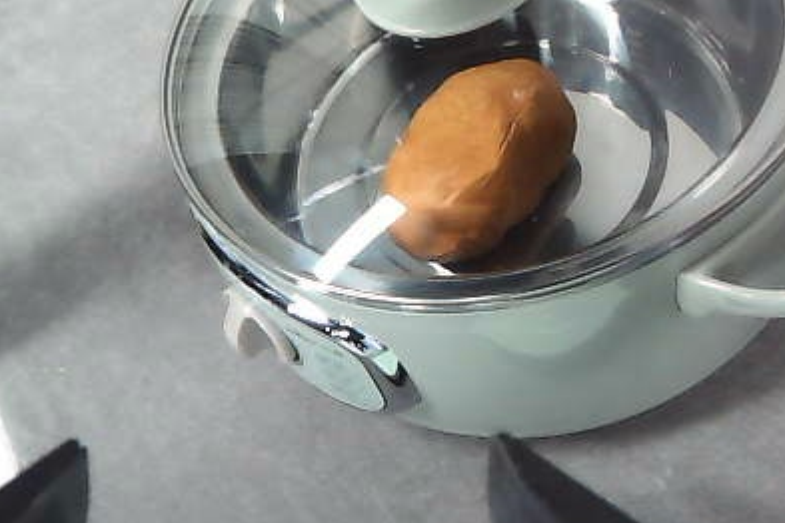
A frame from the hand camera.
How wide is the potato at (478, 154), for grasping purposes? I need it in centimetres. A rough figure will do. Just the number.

6

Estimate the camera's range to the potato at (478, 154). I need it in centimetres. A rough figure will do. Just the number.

34

